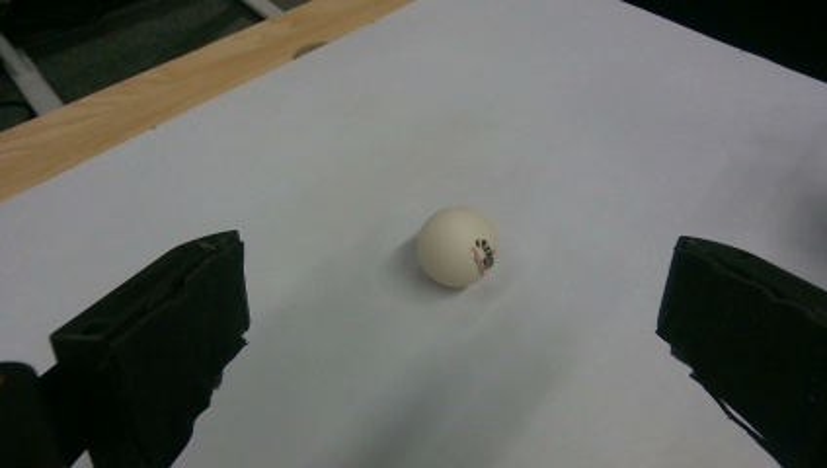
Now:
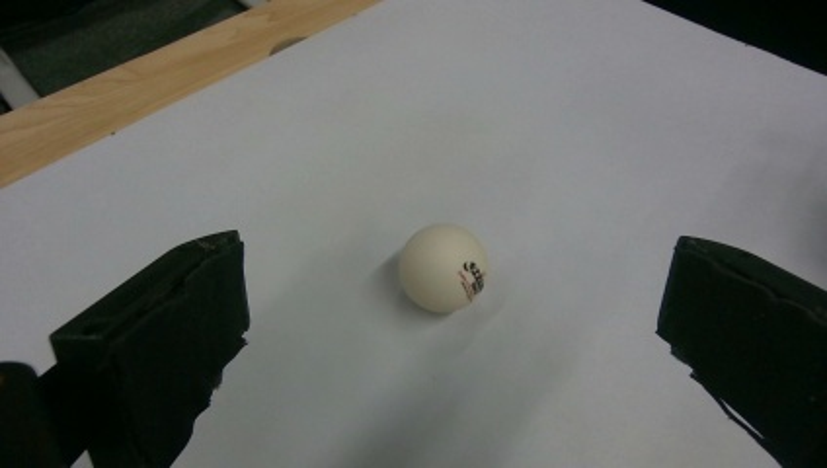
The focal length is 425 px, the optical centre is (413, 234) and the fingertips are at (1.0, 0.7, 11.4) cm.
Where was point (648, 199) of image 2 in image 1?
[646, 197]
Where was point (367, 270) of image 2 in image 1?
[382, 254]
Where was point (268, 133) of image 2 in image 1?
[292, 130]
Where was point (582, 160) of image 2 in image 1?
[584, 158]
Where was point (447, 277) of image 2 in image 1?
[461, 253]
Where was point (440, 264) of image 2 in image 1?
[455, 240]
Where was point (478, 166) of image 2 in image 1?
[488, 161]
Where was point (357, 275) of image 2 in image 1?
[372, 261]
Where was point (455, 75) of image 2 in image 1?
[466, 77]
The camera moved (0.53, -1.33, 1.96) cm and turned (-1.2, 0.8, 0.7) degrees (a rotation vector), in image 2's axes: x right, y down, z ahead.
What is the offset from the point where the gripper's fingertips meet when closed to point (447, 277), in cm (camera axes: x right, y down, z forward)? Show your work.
Match in image 1: (461, 253)
Lens distortion: small
With the camera's turn undone = (461, 253) rotated by (1.2, -0.8, -0.7) degrees = (455, 244)
Shift in y = 244 − 277 = -33 px
Pixels from centre = 244 − 234 = 10 px
Depth = (focal length × move down − pixels from centre × move ahead) / shift = (425 × (-1.33) − 10 × 1.96) / (-33) = (-565.25 − 19.6) / (-33) = -584.85 / (-33) = 17.7 cm
Right of the camera = (x − centre x) × depth / focal length = (447 − 413) × 17.7 / 425 = 1.4 cm
Down from the camera = (y − centre y) × depth / focal length = (277 − 234) × 17.7 / 425 = 1.8 cm
From the fingertips = (right, down, depth) − fingertips = (1.4, 1.8, 17.7) − (1.0, 0.7, 11.4) = (0.4, 1.1, 6.3) cm
Between the fingers? no
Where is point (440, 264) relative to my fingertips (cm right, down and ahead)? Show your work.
Match in image 1: (455, 240)
Lens distortion: small
With the camera's turn undone = (455, 240) rotated by (1.2, -0.8, -0.7) degrees = (449, 231)
Shift in y = 231 − 264 = -33 px
Pixels from centre = 231 − 234 = -3 px
Depth = (focal length × move down − pixels from centre × move ahead) / shift = (425 × (-1.33) − (-3) × 1.96) / (-33) = (-565.25 − (-5.88)) / (-33) = -559.37 / (-33) = 17.0 cm
Right of the camera = (x − centre x) × depth / focal length = (440 − 413) × 17.0 / 425 = 1.1 cm
Down from the camera = (y − centre y) × depth / focal length = (264 − 234) × 17.0 / 425 = 1.2 cm
From the fingertips = (right, down, depth) − fingertips = (1.1, 1.2, 17.0) − (1.0, 0.7, 11.4) = (0.1, 0.5, 5.6) cm
Between the fingers? no
